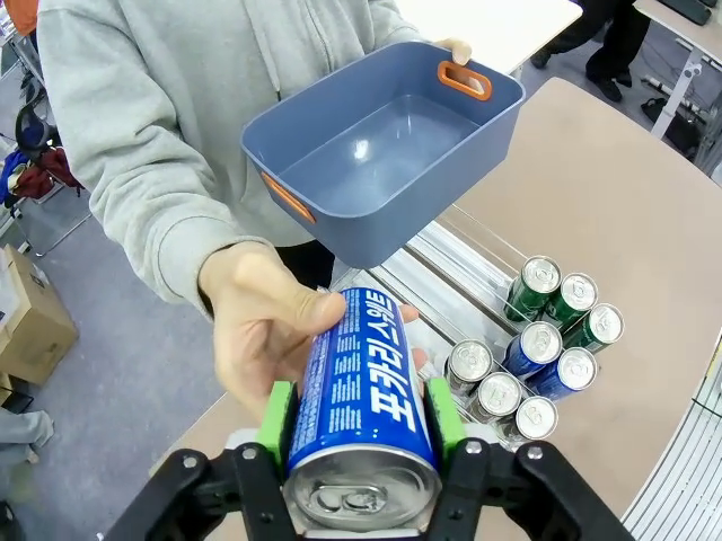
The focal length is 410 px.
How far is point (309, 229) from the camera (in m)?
0.396
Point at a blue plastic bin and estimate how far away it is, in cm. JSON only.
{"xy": [364, 154], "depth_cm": 48.3}
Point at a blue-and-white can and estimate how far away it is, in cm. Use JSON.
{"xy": [362, 461], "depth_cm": 10.2}
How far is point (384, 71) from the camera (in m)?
0.475
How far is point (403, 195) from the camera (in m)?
0.337
